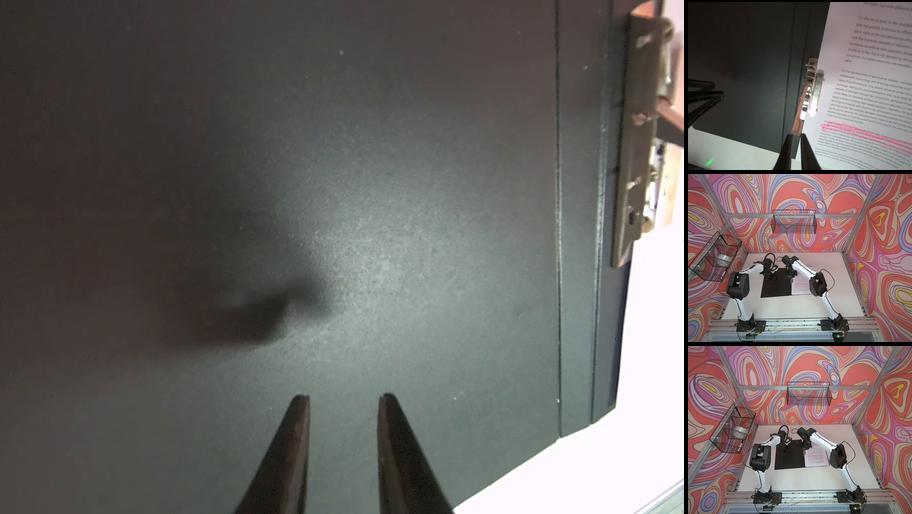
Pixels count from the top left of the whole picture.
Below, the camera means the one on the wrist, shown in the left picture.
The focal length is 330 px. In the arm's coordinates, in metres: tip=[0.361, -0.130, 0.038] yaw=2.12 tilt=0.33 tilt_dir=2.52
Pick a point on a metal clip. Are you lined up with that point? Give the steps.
Metal clip: at (643, 142)
Spot straight below the gripper: (310, 357)
Offset right in the image ≈ 0.138 m
Offset up in the image ≈ 0.066 m
Image right, in the arm's axes = (cos(yaw), sin(yaw)) = (cos(2.12), sin(2.12)) = (-0.522, 0.853)
Image up, in the arm's axes = (-sin(yaw), cos(yaw)) = (-0.853, -0.522)
Move = offset right × image right + offset up × image up = 0.138 × (-0.522, 0.853) + 0.066 × (-0.853, -0.522) = (-0.128, 0.083) m
New position = tip + move = (0.361, -0.130) + (-0.128, 0.083) = (0.233, -0.047) m
Length of the move = √((-0.128)² + 0.083²) = 0.153 m
Lined up (within 0.02 m)? 0.153 ≥ 0.02, so no
